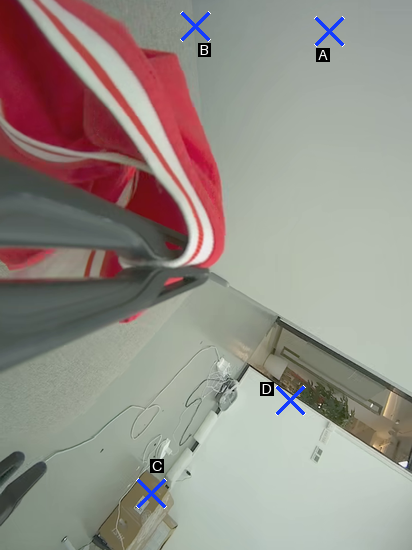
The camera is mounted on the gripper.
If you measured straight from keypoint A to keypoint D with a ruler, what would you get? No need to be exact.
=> 3.9 m.
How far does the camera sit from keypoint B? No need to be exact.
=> 0.5 m.
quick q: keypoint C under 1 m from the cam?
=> No.
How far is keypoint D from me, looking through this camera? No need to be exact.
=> 3.6 m.
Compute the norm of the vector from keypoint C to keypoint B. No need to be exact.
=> 2.8 m.
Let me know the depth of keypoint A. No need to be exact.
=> 0.4 m.
